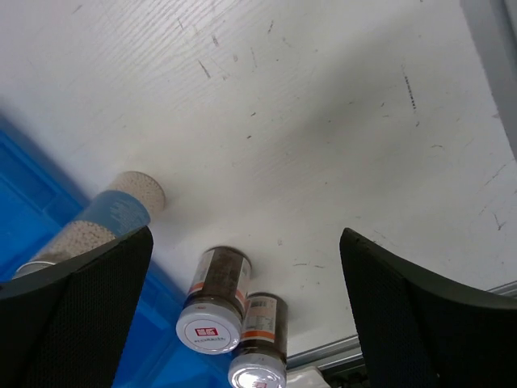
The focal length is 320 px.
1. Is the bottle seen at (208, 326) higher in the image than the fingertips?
no
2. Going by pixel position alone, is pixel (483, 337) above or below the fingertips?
below
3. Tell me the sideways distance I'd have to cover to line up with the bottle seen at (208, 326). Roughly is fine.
0.04 m to the left
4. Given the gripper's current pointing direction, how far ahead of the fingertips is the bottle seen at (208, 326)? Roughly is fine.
0.01 m
